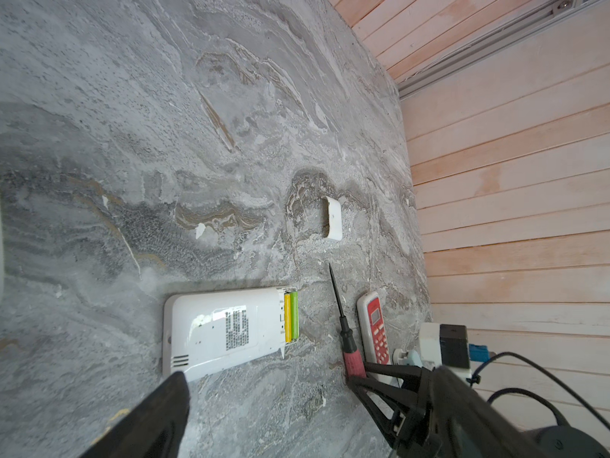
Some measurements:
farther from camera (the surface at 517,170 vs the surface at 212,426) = surface at 517,170
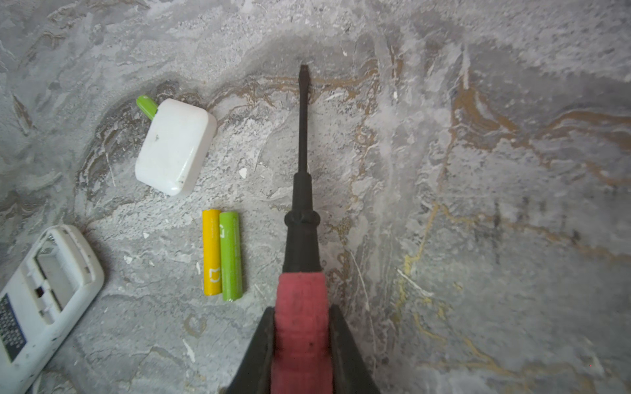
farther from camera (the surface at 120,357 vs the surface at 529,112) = surface at 120,357
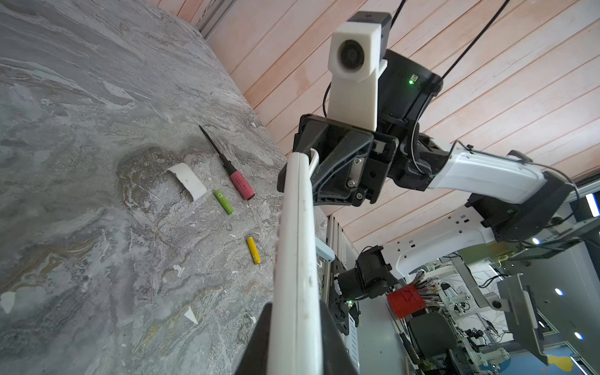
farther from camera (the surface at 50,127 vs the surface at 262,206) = surface at 262,206
